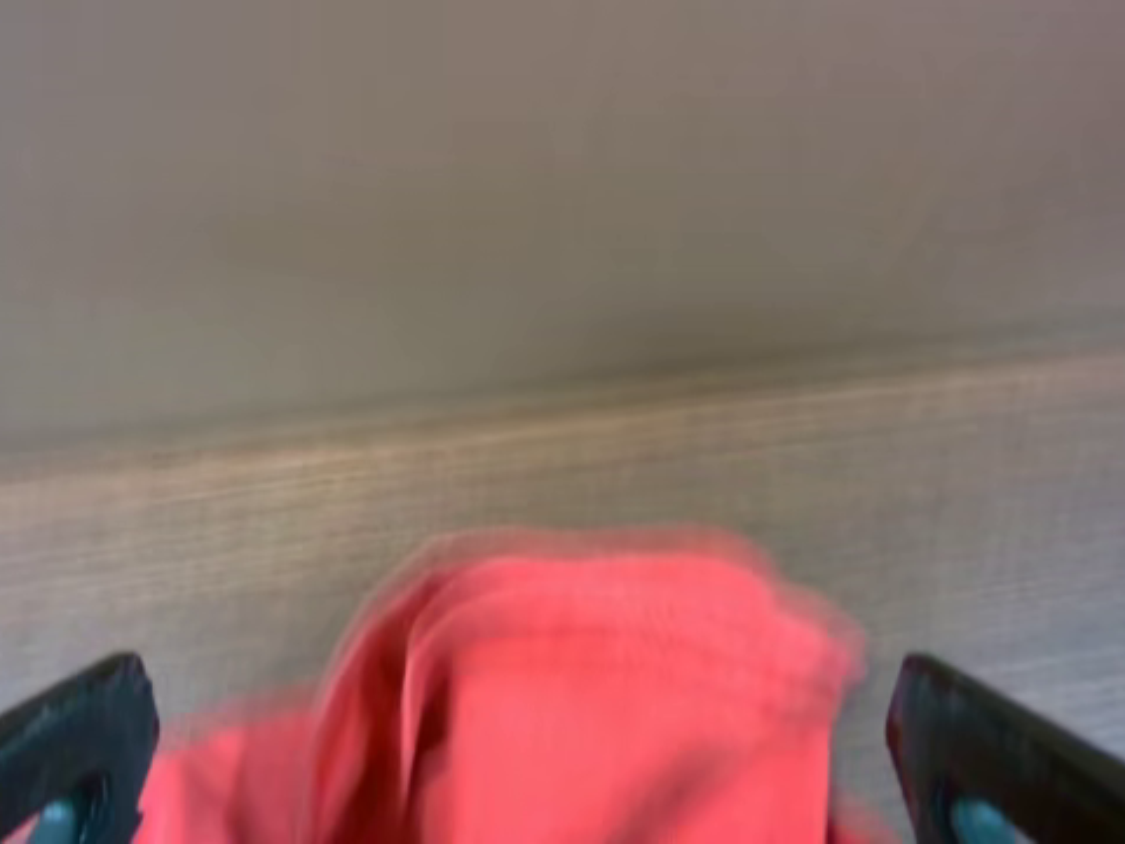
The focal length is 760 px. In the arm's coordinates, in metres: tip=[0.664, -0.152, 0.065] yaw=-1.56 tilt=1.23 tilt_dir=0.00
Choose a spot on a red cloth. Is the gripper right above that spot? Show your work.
Red cloth: pixel (587, 683)
Where the gripper would land: (511, 832)
Error right in the picture ≈ 0.014 m
Error up in the picture ≈ 0.027 m
Picture right, in the arm's axes = (cos(yaw), sin(yaw)) = (cos(-1.56), sin(-1.56)) = (0.011, -1.000)
Picture up, in the arm's axes = (-sin(yaw), cos(yaw)) = (1.000, 0.011)
Move = error right · picture right + error up · picture up = 0.014 · (0.011, -1.000) + 0.027 · (1.000, 0.011) = (0.027, -0.014) m
Target = tip + move = (0.664, -0.152) + (0.027, -0.014) = (0.691, -0.166) m
Length of the move = √(0.027² + (-0.014)²) = 0.030 m
Lined up (within 0.02 m)? 0.030 ≥ 0.02, so no
